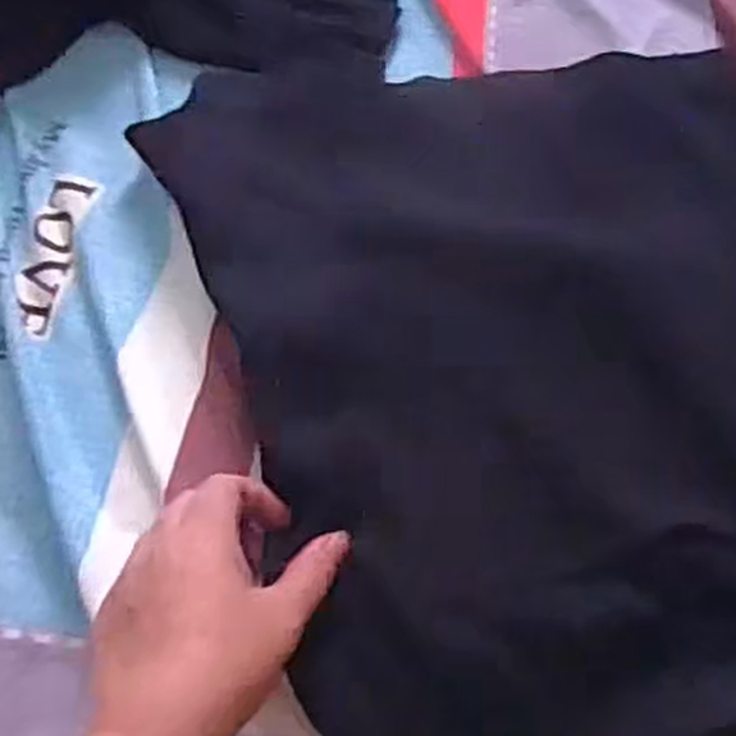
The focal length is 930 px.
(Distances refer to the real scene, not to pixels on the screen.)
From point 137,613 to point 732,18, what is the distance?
17.76 inches

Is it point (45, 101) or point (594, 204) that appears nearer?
point (594, 204)

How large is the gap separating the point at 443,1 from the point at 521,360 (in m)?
0.248

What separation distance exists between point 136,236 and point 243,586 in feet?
0.737

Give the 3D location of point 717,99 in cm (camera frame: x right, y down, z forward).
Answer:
(19.7, -15.2, 49.3)

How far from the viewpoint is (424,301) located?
49.8 cm

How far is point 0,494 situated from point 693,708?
12.85 inches

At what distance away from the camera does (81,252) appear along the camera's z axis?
529 mm

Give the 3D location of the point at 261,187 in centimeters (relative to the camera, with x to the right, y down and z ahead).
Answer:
(-5.6, -9.9, 51.7)

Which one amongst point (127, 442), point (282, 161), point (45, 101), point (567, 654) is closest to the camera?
point (567, 654)

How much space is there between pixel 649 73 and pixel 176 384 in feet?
1.018

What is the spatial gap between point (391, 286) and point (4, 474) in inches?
7.99

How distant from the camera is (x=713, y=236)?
18.24 inches

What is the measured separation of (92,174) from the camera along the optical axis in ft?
1.811

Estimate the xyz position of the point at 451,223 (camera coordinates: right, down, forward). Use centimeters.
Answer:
(4.7, -8.1, 51.4)

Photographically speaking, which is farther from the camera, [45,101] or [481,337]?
[45,101]

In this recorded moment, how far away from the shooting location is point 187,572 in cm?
38.1

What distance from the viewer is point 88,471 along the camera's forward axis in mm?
468

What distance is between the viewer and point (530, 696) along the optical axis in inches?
15.65

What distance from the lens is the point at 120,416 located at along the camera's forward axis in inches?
18.96

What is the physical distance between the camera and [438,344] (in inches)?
19.19

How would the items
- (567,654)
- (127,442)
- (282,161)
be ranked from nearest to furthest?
(567,654) → (127,442) → (282,161)

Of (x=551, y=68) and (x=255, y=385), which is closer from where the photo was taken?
(x=255, y=385)
